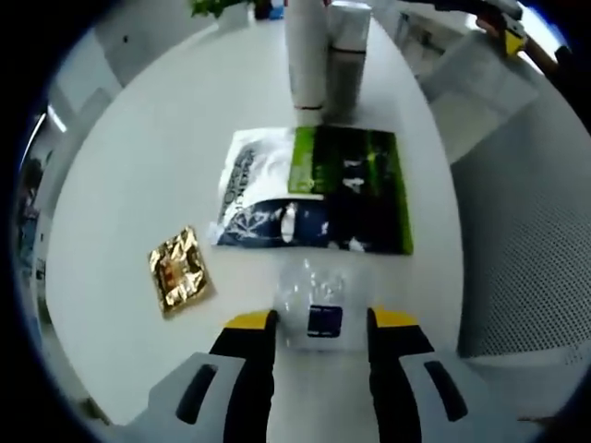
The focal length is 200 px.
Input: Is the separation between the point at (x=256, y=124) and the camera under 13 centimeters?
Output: no
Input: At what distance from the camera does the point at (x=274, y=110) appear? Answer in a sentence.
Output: The distance from the camera to the point at (x=274, y=110) is 18.6 centimeters.
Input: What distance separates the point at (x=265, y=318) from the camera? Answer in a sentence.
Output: The point at (x=265, y=318) sits 9.4 centimeters from the camera.
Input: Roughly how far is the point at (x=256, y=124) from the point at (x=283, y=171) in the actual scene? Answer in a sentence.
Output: The distance from the point at (x=256, y=124) to the point at (x=283, y=171) is 7.6 centimeters.
